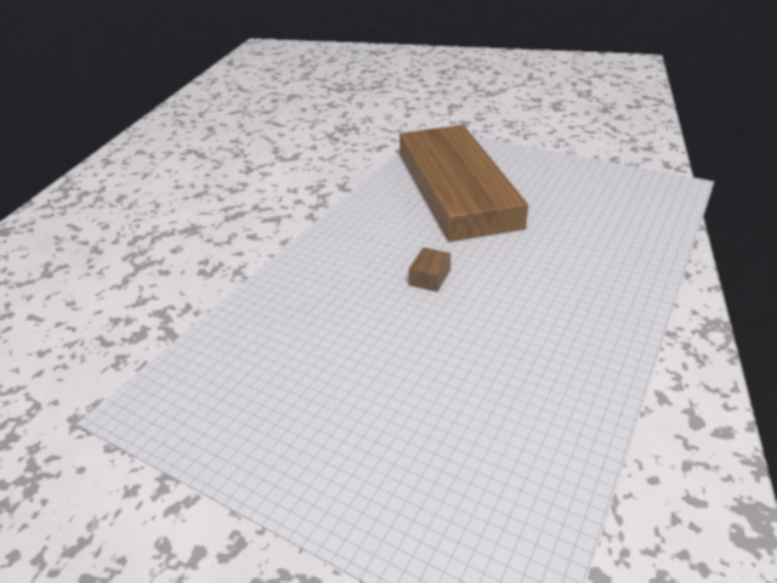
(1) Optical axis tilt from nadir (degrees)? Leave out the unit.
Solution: 51
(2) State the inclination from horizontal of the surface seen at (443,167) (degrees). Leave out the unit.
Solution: 0
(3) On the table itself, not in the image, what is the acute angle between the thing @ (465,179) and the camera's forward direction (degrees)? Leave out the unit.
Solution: 11
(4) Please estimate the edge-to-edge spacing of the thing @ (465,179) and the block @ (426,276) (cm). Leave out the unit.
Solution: 3.3
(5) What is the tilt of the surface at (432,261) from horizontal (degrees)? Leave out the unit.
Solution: 0
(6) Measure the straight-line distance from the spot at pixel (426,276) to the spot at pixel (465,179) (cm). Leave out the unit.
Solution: 12.4
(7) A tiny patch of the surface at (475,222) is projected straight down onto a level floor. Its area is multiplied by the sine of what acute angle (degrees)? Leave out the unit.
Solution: 0
